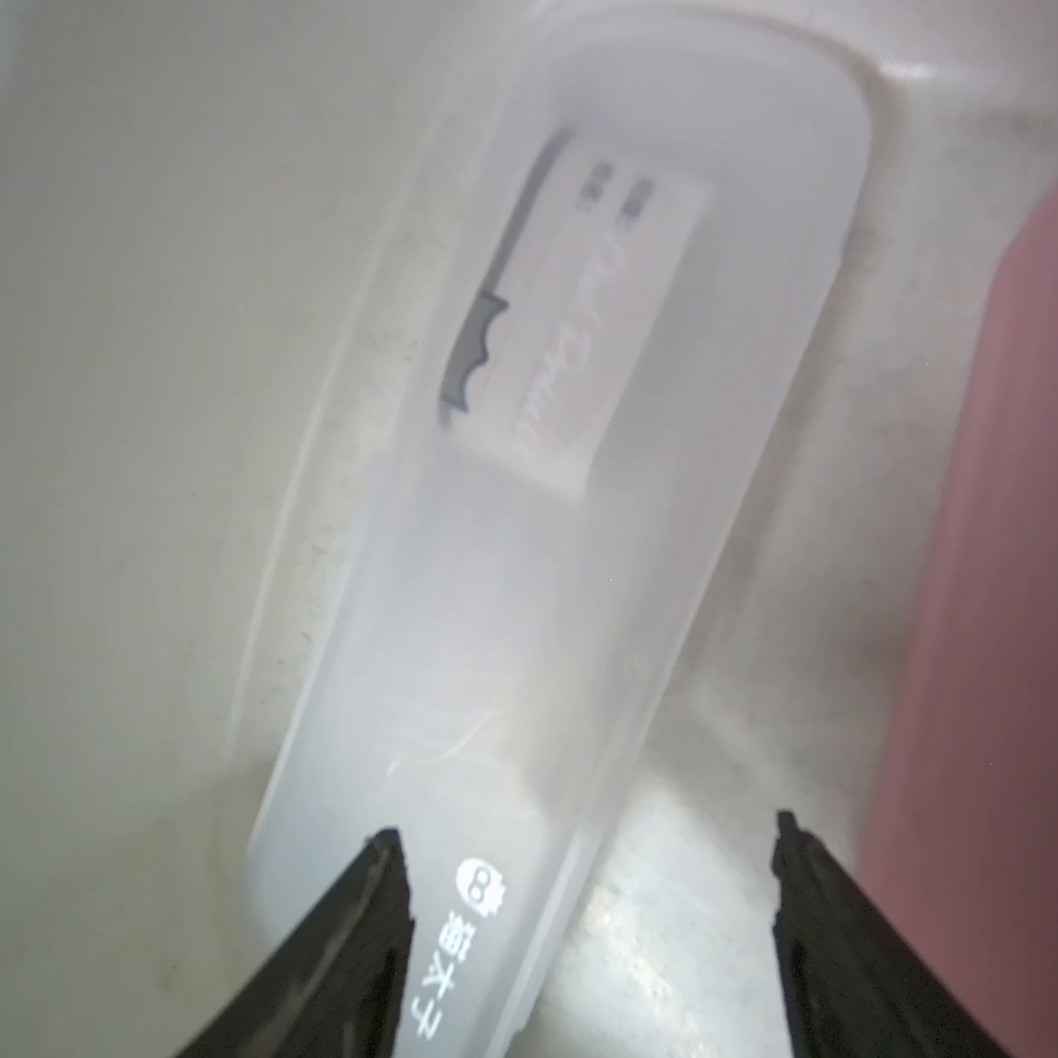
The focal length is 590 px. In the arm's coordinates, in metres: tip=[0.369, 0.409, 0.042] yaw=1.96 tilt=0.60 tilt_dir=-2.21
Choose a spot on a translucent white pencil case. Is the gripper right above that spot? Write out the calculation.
Translucent white pencil case: at (555, 548)
Spot straight below the gripper: (644, 804)
Error right in the picture ≈ -0.019 m
Error up in the picture ≈ 0.048 m
Picture right, in the arm's axes = (cos(yaw), sin(yaw)) = (cos(1.96), sin(1.96)) = (-0.379, 0.925)
Picture up, in the arm's axes = (-sin(yaw), cos(yaw)) = (-0.925, -0.379)
Move = error right · picture right + error up · picture up = -0.019 · (-0.379, 0.925) + 0.048 · (-0.925, -0.379) = (-0.037, -0.036) m
Goal = tip + move = (0.369, 0.409) + (-0.037, -0.036) = (0.332, 0.373) m
Distance to move = √((-0.037)² + (-0.036)²) = 0.052 m
Lined up (within 0.02 m)? 0.052 ≥ 0.02, so no
